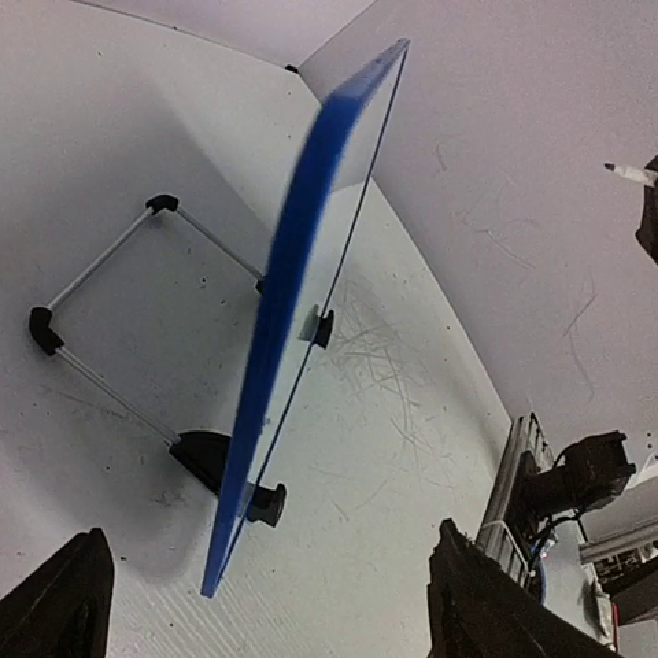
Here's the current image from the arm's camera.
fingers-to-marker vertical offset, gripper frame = 7.5 cm up
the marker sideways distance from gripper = 22.4 cm right
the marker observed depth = 21.0 cm
